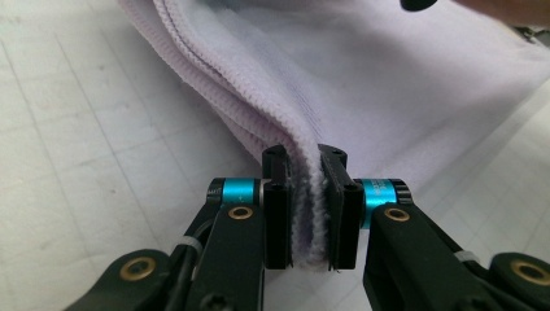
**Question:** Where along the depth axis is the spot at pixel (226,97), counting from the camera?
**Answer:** 0.097 m

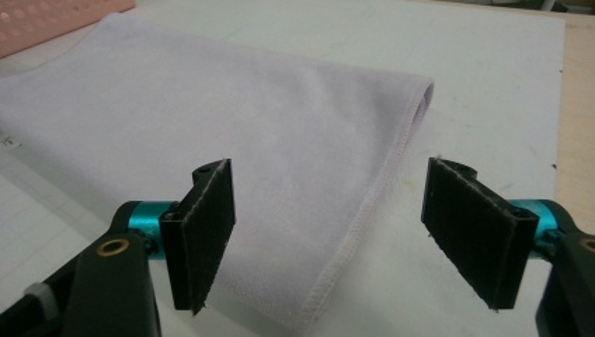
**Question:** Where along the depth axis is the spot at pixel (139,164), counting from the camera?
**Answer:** 0.213 m

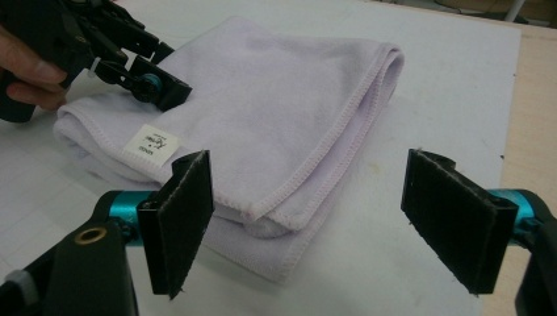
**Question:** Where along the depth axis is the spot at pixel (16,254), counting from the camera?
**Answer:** 0.157 m

